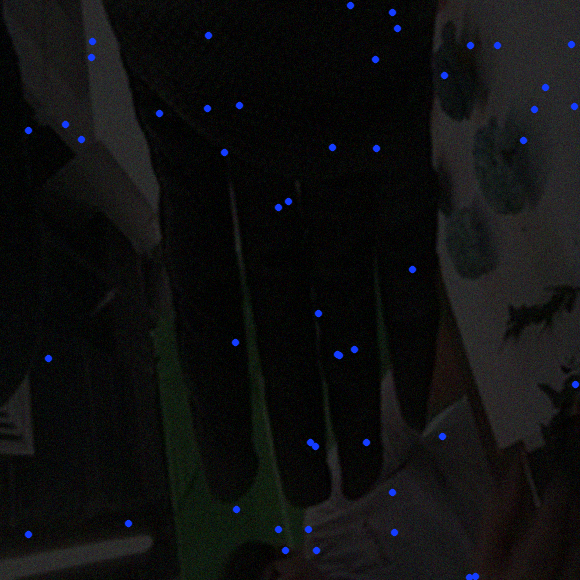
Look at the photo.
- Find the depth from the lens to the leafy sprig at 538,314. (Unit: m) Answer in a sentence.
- The leafy sprig at 538,314 appears at a camera distance of 0.25 m.
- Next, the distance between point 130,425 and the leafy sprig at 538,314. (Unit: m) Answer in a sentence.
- Point 130,425 and the leafy sprig at 538,314 sit about 2.56 m from each other.
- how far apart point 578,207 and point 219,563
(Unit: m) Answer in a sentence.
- The 3D distance between point 578,207 and point 219,563 comes to 1.38 m.
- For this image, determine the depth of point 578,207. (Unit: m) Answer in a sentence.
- Looking through the camera, point 578,207 is about 0.19 m away.
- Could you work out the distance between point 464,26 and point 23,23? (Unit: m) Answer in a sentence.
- The distance of point 464,26 from point 23,23 is about 2.68 m.
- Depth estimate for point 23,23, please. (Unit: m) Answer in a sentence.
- The depth at point 23,23 is 2.16 m.
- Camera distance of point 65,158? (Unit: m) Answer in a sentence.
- The picture puts point 65,158 at a depth of 2.50 m.
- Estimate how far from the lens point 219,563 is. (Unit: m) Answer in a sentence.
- Relative to the camera, point 219,563 sits at a depth of 1.34 m.
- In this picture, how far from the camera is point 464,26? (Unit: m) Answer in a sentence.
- The camera sees point 464,26 at a depth of 0.26 m.
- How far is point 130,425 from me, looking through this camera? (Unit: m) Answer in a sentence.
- In camera coordinates, point 130,425 has a depth of 2.41 m.
